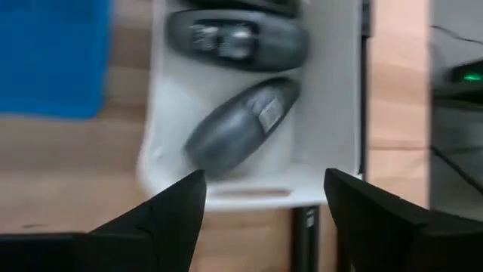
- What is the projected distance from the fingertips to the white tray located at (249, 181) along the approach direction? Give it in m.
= 0.09
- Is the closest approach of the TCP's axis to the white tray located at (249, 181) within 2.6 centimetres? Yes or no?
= No.
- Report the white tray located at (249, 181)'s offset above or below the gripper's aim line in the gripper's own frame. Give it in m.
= 0.06 down
